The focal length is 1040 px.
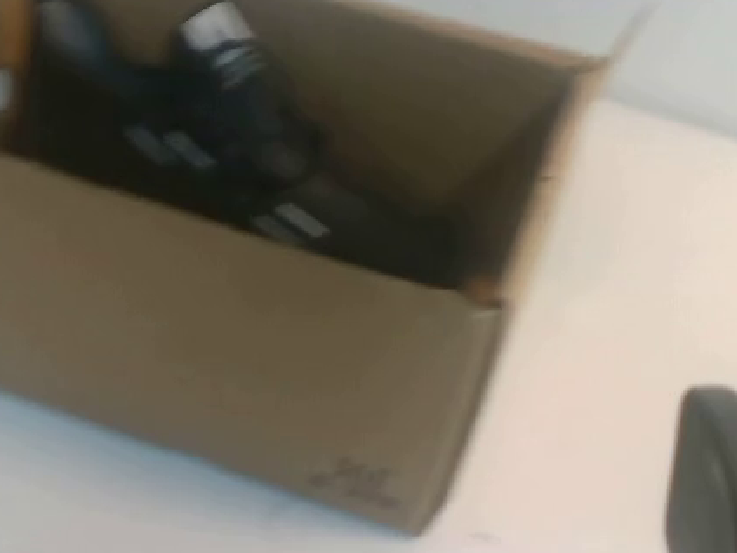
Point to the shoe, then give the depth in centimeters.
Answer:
[226, 148], 50.7 centimeters

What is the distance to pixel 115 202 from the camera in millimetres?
360

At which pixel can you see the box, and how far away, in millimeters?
[157,339], 392 millimeters

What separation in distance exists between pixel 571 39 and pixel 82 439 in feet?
1.62

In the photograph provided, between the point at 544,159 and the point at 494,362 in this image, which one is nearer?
the point at 494,362

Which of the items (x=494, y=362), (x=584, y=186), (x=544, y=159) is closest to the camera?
(x=494, y=362)

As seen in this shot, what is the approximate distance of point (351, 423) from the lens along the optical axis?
386 millimetres

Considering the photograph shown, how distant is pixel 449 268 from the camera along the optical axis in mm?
532

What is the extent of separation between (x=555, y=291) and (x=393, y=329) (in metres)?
0.24

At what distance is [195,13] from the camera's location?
20.57 inches

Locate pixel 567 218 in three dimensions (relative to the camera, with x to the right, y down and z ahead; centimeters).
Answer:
(12.0, -3.5, 63.5)

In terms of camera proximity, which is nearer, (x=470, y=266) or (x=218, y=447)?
(x=218, y=447)

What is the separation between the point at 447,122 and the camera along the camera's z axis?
0.53m

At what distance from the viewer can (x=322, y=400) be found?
1.257 feet

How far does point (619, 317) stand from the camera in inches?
22.16

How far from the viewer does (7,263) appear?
15.39 inches

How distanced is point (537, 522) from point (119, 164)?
261mm

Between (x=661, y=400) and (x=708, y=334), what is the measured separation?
2.76 inches

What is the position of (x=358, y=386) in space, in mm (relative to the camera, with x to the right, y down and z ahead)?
(-3, 40, 374)
